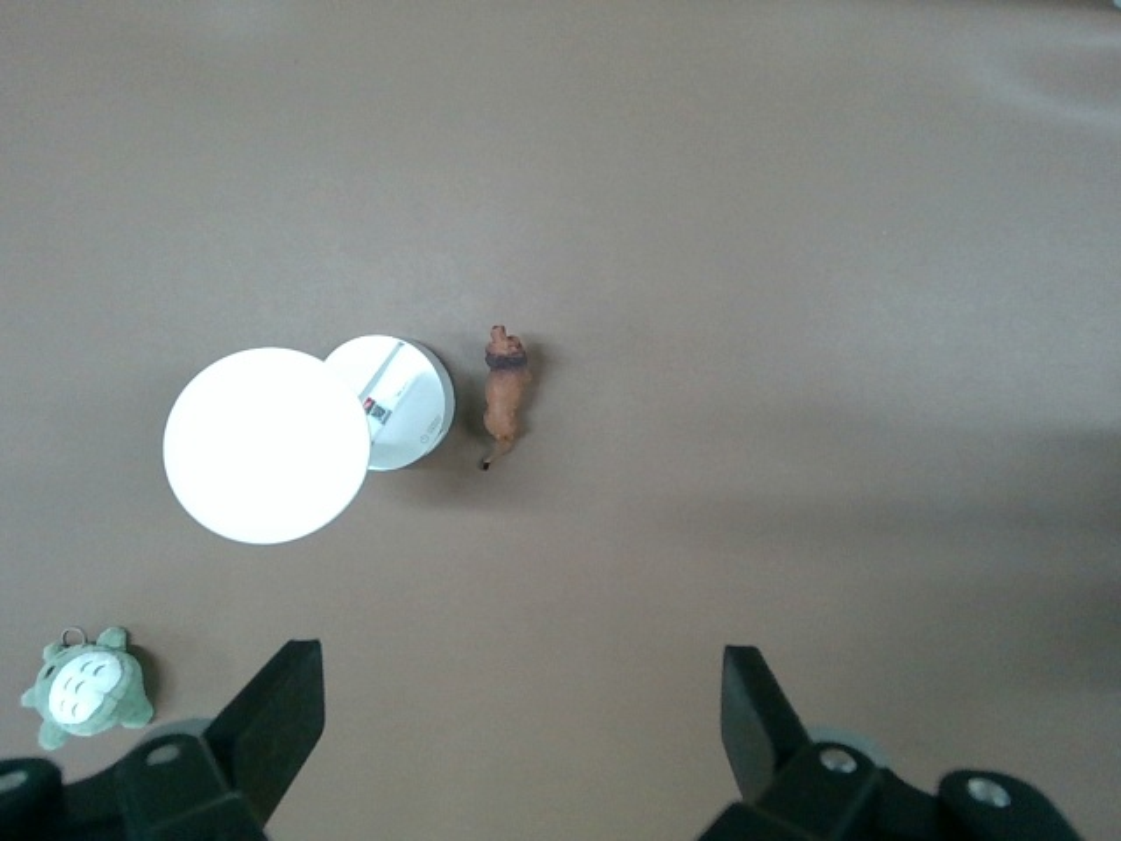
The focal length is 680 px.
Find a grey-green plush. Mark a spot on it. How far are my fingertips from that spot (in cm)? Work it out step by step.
Where the fingertips would meet: pixel (523, 684), depth ≈ 16.4 cm
Grey-green plush: pixel (84, 687), depth ≈ 60.4 cm
Forward = object depth − fingertip depth = 60.4 − 16.4 = 44.0 cm
Right of the fingertips ≈ -42.1 cm
Down from the fingertips ≈ 17.1 cm
Straight-line distance = √(forward² + right² + down²) = √(44.0² + (-42.1)² + 17.1²) = 63.3 cm
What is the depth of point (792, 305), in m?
0.587
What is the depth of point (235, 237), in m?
0.610
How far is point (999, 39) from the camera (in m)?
0.555
